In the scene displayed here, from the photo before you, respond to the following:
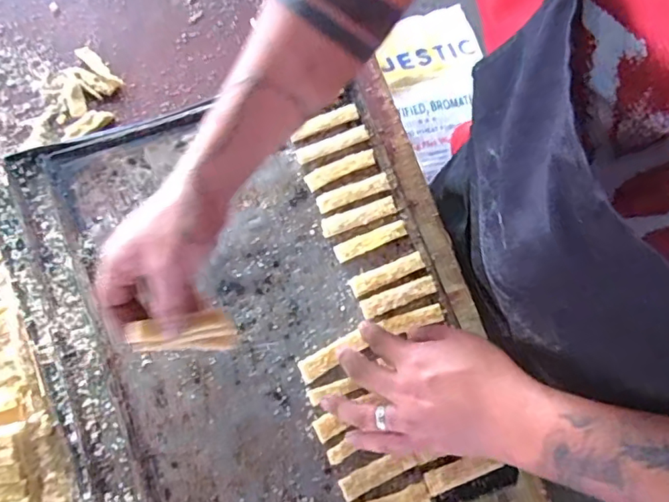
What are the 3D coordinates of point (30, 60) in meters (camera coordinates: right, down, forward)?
(-0.349, -0.219, 0.603)

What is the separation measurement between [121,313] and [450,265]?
327 millimetres

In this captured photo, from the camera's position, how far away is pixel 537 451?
366mm

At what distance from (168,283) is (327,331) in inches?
6.98

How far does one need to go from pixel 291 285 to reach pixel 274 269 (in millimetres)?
23

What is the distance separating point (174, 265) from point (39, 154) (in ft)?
0.854

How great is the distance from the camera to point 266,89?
397mm

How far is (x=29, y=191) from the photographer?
532 millimetres

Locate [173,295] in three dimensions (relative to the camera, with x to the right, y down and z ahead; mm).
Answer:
(-121, 34, 396)

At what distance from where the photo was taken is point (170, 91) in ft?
1.955

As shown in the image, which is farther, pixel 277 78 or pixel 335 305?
pixel 335 305

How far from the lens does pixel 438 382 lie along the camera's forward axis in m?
0.402

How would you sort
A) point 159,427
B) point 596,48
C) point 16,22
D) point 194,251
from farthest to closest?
point 16,22 > point 159,427 > point 194,251 > point 596,48

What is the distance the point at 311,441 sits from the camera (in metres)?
0.488

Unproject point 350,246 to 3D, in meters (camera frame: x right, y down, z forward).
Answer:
(0.015, -0.004, 0.519)

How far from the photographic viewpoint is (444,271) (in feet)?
1.838

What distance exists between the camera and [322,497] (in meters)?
0.475

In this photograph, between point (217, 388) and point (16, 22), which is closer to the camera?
point (217, 388)

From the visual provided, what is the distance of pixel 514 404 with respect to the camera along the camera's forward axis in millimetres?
379

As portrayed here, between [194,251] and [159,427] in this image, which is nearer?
[194,251]

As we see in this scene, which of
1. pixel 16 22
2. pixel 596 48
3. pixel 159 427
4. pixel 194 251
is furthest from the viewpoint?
pixel 16 22

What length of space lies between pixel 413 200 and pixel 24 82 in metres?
0.460

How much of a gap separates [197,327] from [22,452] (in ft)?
0.751
